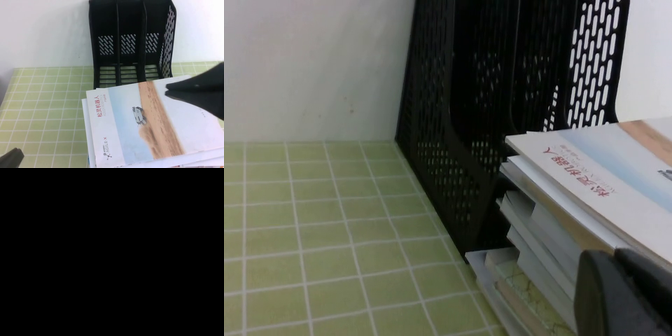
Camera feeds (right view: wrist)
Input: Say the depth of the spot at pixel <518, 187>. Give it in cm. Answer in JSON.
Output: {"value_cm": 38.3}
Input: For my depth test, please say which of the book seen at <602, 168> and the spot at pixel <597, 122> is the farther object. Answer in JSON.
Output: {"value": "spot at pixel <597, 122>"}
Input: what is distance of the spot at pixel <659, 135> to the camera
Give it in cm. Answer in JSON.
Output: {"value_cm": 43.6}
